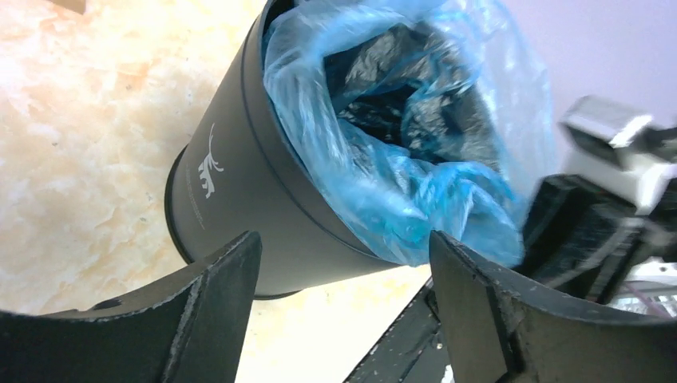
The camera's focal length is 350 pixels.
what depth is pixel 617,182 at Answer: About 22.7 centimetres
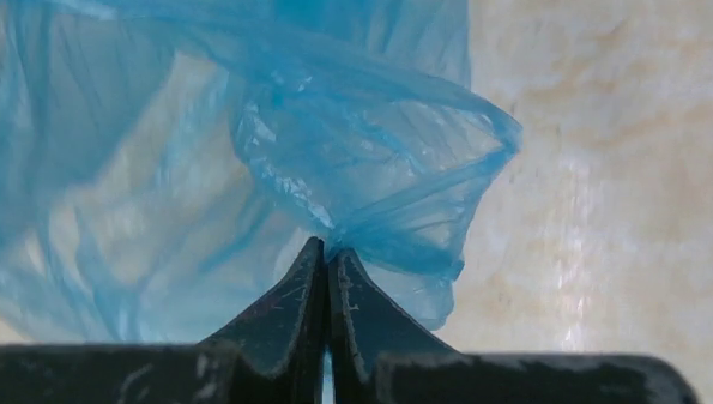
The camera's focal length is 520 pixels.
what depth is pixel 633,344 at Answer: About 31.4 centimetres
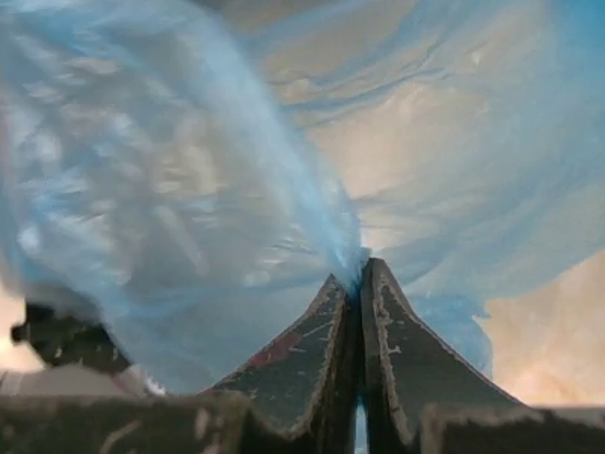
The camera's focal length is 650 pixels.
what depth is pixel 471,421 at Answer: About 3.3 centimetres
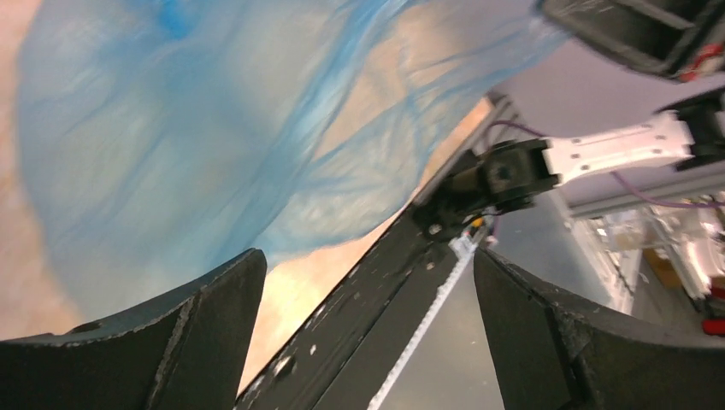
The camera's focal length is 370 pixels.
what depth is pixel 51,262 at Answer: About 27.2 centimetres
